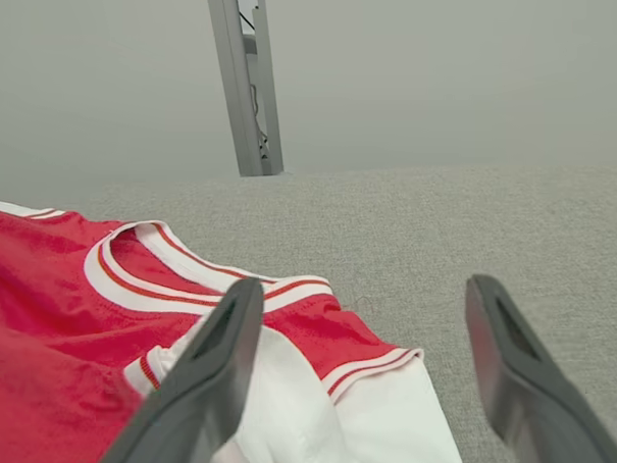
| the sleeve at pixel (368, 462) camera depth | 17.0 centimetres |
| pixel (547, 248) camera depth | 31.8 centimetres |
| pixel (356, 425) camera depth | 18.4 centimetres |
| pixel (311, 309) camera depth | 25.3 centimetres |
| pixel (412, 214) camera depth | 36.9 centimetres |
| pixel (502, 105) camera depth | 71.4 centimetres |
